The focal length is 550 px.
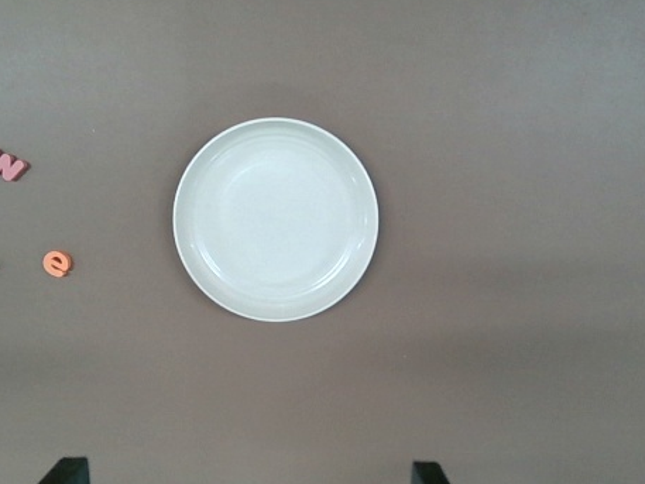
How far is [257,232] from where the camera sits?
54.9cm

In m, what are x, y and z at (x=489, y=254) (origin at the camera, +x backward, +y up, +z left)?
(-0.574, -0.014, -0.171)

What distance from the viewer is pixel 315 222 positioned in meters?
0.550

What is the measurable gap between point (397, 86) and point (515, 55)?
0.117m

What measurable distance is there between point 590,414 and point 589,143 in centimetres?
29.7

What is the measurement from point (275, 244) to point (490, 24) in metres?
0.293

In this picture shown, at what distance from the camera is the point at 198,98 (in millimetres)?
527

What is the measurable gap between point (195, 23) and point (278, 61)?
85 mm

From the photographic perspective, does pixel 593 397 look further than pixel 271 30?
Yes

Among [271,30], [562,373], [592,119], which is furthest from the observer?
[562,373]

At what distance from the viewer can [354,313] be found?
575 millimetres

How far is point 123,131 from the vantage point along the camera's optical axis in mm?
526

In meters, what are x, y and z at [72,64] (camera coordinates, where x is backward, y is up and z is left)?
(-0.512, 0.168, 0.237)

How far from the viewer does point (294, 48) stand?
0.525 m

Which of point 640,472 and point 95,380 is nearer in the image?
point 95,380

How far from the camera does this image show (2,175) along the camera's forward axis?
1.714 feet

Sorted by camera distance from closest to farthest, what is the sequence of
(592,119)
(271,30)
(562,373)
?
(271,30)
(592,119)
(562,373)

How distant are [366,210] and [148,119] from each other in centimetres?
22.9

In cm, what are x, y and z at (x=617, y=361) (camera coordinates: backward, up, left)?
(-60.4, -13.2, -32.1)

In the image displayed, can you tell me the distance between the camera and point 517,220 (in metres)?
0.570

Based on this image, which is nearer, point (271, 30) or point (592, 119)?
point (271, 30)

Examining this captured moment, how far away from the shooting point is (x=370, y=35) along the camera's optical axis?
0.529 metres

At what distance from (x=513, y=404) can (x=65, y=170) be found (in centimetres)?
53.3
